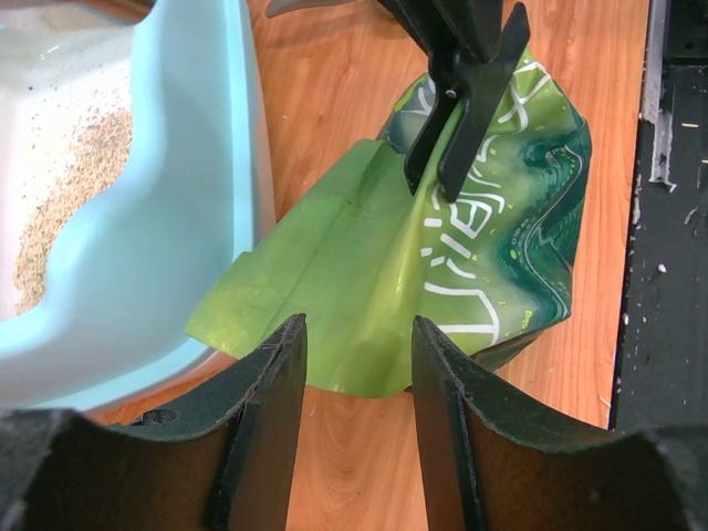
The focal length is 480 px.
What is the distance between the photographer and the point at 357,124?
0.43 m

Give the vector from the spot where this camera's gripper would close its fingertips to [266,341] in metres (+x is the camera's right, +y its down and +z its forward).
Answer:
(-0.023, 0.000, -0.031)

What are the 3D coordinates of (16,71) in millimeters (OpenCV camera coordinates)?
(-374, -215, 532)

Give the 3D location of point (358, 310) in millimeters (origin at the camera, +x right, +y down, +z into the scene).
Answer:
(2, 17, 185)

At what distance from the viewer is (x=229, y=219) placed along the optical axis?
0.30 metres

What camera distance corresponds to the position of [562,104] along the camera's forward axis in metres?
0.21

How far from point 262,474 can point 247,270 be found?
0.15 metres

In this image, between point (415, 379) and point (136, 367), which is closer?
point (415, 379)

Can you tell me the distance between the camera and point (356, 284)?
19.6cm

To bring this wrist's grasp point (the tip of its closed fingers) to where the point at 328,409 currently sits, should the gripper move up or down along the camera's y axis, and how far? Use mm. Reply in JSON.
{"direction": "down", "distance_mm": 88}

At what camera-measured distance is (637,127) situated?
359 mm

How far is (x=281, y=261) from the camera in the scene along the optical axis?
221 mm

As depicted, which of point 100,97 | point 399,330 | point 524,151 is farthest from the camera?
point 100,97

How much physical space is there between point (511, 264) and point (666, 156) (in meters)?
0.21

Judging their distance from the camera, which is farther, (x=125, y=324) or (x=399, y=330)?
(x=125, y=324)

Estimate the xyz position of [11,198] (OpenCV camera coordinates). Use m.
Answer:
(-0.355, -0.069, 0.498)

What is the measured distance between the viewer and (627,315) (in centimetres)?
31.9

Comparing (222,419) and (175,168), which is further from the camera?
(175,168)

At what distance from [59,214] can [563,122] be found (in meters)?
0.47

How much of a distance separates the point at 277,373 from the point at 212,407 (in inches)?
0.80

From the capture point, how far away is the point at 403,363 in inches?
6.80

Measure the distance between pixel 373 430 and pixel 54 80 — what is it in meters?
0.53

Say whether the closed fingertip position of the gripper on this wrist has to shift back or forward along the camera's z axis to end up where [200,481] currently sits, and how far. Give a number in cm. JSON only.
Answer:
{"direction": "back", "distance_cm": 9.6}

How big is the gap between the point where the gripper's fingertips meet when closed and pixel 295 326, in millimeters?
24

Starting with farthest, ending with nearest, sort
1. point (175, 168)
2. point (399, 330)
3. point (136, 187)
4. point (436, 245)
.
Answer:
point (175, 168)
point (136, 187)
point (436, 245)
point (399, 330)

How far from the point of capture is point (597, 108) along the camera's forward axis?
372mm

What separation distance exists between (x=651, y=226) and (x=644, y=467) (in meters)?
0.36
